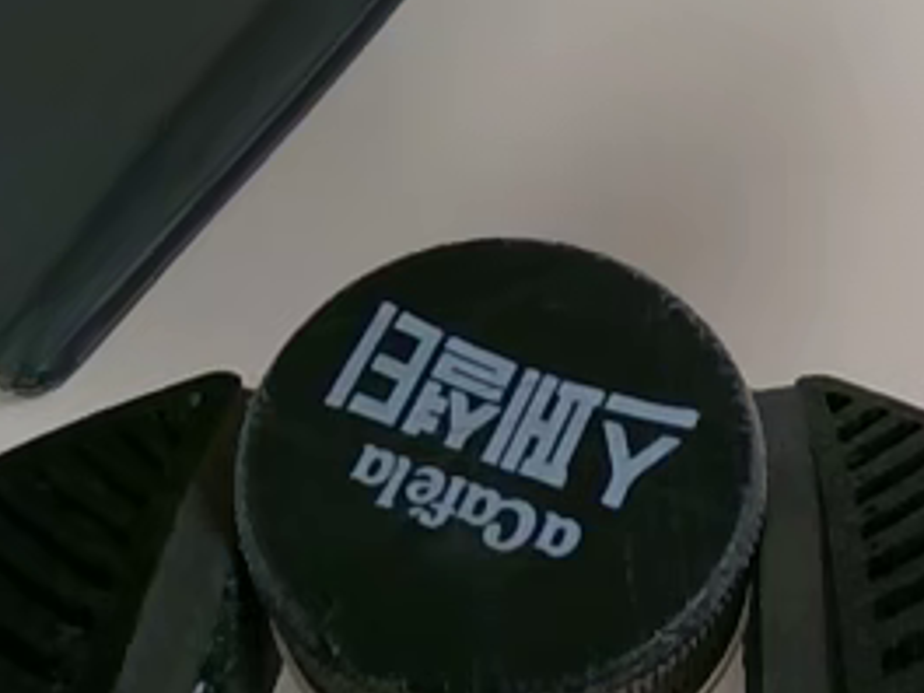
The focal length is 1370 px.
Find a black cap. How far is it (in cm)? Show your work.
Location: (498, 449)
Endpoints: (239, 511), (761, 511)
Size in the image = 761 - 239 = 522 px
Real size ~ 3.9 cm
Distance = focal length * real size / size in the image = 1370 * 3.9 / 522 = 10.2 cm
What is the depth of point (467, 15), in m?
0.406
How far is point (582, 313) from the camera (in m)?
0.111
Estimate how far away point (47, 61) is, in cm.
29.4
